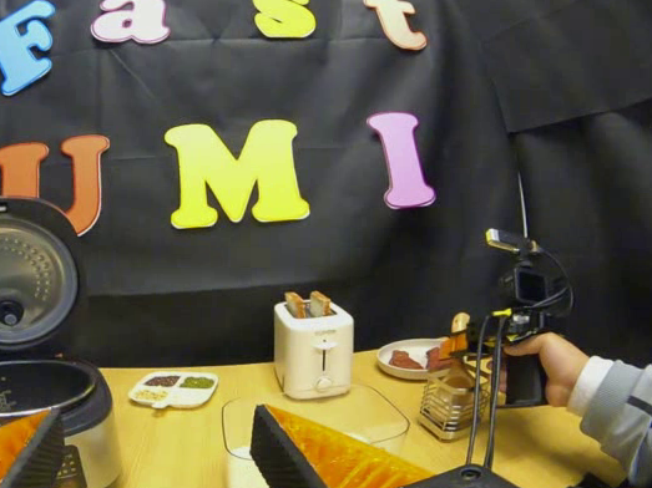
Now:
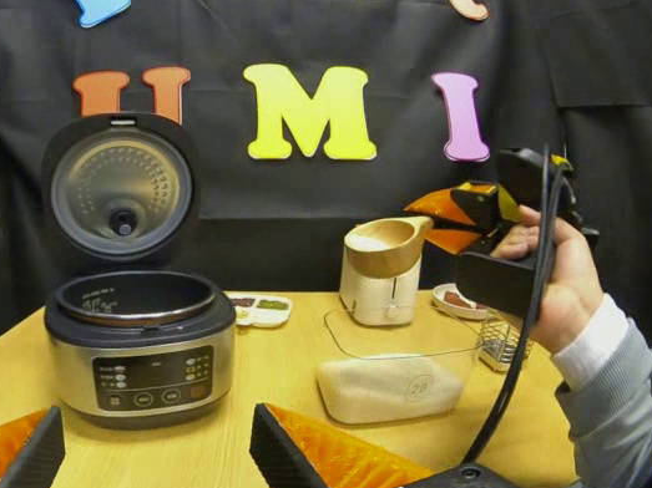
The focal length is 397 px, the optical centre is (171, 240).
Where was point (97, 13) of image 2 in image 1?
[19, 79]
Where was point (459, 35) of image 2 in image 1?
[396, 70]
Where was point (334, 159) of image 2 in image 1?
[264, 222]
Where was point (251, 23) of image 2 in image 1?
[172, 80]
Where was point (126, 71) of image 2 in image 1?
[45, 142]
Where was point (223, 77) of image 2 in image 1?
[144, 143]
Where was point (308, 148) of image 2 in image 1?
[235, 213]
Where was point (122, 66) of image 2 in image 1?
[42, 136]
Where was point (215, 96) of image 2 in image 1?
[135, 164]
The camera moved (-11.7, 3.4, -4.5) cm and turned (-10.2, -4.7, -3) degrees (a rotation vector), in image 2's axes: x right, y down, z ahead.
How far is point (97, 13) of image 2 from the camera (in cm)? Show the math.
Match in image 1: (19, 79)
Lens distortion: too large to triangulate
Estimated depth ≈ 101.1 cm
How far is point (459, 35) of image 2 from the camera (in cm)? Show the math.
Match in image 1: (396, 70)
Lens distortion: too large to triangulate
Estimated depth ≈ 82.4 cm
